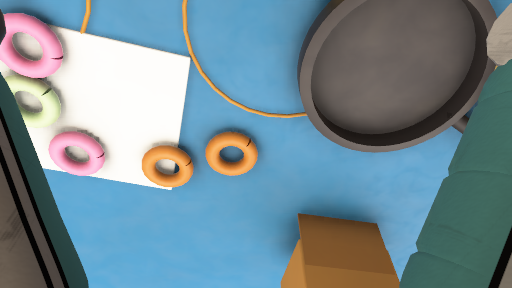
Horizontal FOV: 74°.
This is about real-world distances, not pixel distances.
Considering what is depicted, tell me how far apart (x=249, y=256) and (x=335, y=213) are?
5.92 inches

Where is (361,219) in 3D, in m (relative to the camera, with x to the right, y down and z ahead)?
(0.144, 0.103, 0.466)

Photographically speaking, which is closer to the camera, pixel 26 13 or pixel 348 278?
pixel 26 13

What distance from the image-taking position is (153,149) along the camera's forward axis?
376mm

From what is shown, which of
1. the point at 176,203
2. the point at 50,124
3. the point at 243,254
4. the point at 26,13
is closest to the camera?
the point at 26,13

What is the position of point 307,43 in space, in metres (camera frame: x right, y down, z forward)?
(0.045, -0.088, 0.298)

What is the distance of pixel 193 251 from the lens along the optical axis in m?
0.506

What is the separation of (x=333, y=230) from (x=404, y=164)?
12.3 centimetres

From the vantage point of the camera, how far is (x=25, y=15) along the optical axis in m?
0.291

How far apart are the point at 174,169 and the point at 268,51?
18.2cm

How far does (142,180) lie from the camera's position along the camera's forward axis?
16.40 inches

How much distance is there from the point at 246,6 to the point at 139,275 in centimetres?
44.7

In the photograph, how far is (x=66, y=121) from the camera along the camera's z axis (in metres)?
0.365

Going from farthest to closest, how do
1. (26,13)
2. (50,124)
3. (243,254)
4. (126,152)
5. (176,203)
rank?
(243,254) → (176,203) → (126,152) → (50,124) → (26,13)

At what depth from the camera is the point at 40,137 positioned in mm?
377

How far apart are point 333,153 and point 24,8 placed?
13.22 inches

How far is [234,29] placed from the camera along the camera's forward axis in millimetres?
310

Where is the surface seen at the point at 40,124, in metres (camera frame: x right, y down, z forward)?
(-0.221, -0.020, 0.348)

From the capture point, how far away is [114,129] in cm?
37.2

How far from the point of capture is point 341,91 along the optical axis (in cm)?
34.1

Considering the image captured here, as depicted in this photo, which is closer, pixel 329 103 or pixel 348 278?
pixel 329 103

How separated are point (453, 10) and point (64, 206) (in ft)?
1.612

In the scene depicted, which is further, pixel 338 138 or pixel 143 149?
pixel 143 149
